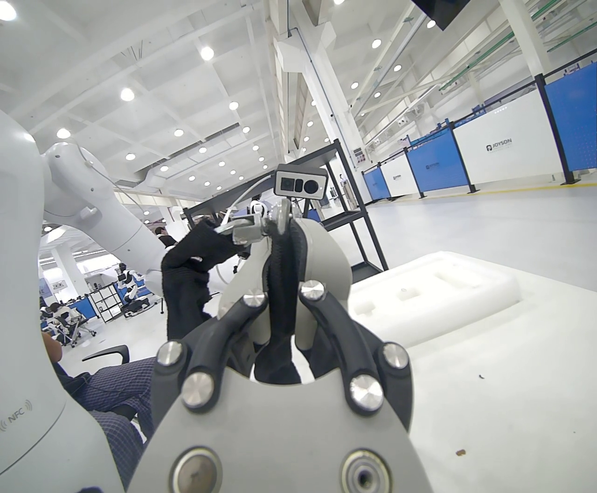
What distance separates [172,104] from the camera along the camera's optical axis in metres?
5.355

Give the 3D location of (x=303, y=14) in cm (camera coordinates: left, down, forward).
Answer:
(-39.5, -484.8, 448.5)

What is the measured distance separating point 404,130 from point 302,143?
3.080 m

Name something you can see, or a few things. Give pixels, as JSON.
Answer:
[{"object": "black pouch", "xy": [190, 271]}]

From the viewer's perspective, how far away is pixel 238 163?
7841 millimetres

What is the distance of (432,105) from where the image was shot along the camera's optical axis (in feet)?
19.526

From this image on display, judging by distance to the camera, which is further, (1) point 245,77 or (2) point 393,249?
(1) point 245,77

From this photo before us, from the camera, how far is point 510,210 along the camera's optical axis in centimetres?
225.9

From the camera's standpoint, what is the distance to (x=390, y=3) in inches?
166.38

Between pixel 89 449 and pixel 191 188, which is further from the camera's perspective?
pixel 191 188

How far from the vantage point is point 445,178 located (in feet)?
12.876

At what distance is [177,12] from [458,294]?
5.113 metres

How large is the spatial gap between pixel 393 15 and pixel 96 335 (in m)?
8.956

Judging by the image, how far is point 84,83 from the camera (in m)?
3.886

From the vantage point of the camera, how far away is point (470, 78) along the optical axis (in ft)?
15.540

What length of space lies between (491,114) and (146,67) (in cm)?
594.1

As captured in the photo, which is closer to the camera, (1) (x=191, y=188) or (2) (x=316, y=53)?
(2) (x=316, y=53)

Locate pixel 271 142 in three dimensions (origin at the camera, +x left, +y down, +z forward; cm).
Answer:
(52.9, -346.6, 792.5)
